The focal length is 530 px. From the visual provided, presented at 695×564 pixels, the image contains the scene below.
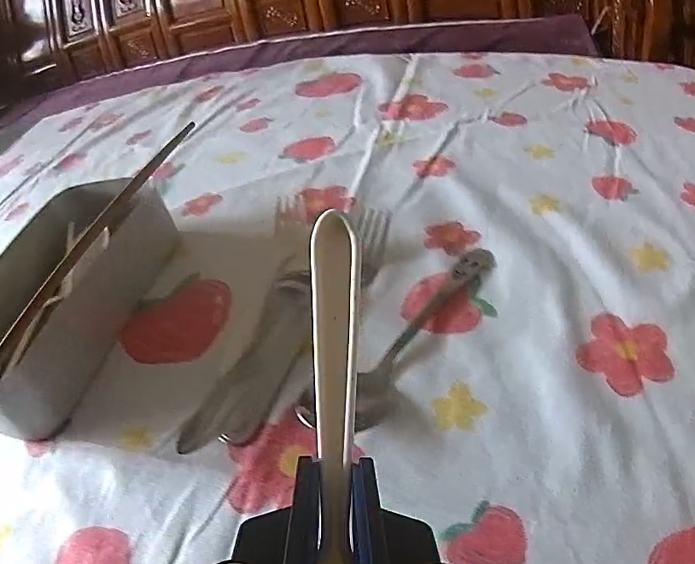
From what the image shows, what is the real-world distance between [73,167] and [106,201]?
24.8 cm

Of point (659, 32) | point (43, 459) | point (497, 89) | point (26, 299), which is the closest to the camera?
point (43, 459)

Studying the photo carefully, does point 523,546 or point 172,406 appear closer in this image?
point 523,546

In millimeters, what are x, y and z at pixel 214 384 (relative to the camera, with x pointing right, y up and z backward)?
(-74, -56, -284)

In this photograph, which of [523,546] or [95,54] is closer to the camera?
[523,546]

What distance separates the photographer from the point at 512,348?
26.6 cm

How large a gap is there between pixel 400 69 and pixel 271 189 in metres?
0.277

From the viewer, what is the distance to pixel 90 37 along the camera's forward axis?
1.436 meters

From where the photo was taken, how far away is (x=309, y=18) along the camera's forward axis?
1245mm

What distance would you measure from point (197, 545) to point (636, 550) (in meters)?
0.195

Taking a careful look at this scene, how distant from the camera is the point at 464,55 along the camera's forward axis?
24.12 inches

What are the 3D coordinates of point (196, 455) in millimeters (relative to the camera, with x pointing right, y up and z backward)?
(-77, -87, -250)

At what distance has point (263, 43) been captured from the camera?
123.7 centimetres

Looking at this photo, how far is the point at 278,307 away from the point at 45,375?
14.8cm

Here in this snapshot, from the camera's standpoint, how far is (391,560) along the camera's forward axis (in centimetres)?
8.2

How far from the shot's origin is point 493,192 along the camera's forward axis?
1.232ft

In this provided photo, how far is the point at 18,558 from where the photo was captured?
0.213m

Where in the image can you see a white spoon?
[334,350]
